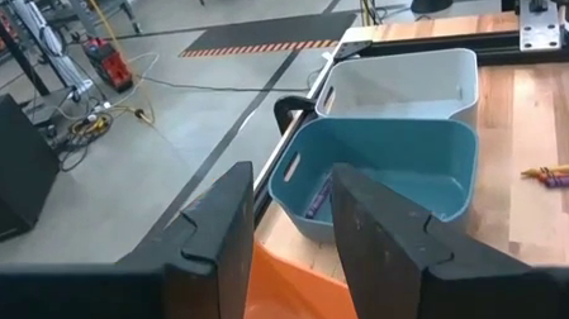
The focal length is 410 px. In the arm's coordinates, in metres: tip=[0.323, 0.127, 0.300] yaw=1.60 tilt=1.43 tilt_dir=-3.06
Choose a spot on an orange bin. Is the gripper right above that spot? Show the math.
Orange bin: at (298, 301)
Going straight down, the gripper lands: below the image
Error right in the image ≈ -0.061 m
Error up in the image ≈ 0.165 m
Image right, in the arm's axes = (cos(yaw), sin(yaw)) = (cos(1.60), sin(1.60)) = (-0.029, 1.000)
Image up, in the arm's axes = (-sin(yaw), cos(yaw)) = (-1.000, -0.029)
Move = error right × image right + error up × image up = -0.061 × (-0.029, 1.000) + 0.165 × (-1.000, -0.029) = (-0.163, -0.066) m
Goal = tip + move = (0.323, 0.127) + (-0.163, -0.066) = (0.160, 0.061) m
Length of the move = √((-0.163)² + (-0.066)²) = 0.176 m
Lined up (within 0.02 m)? 0.176 ≥ 0.02, so no
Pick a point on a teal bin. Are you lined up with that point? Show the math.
Teal bin: at (413, 153)
Going straight down, the gripper lands: below the image
Error right in the image ≈ 0.099 m
Error up in the image ≈ 0.311 m
Image right, in the arm's axes = (cos(yaw), sin(yaw)) = (cos(1.60), sin(1.60)) = (-0.029, 1.000)
Image up, in the arm's axes = (-sin(yaw), cos(yaw)) = (-1.000, -0.029)
Move = error right × image right + error up × image up = 0.099 × (-0.029, 1.000) + 0.311 × (-1.000, -0.029) = (-0.314, 0.090) m
Goal = tip + move = (0.323, 0.127) + (-0.314, 0.090) = (0.009, 0.217) m
Length of the move = √((-0.314)² + 0.090²) = 0.327 m
Lined up (within 0.02 m)? 0.327 ≥ 0.02, so no
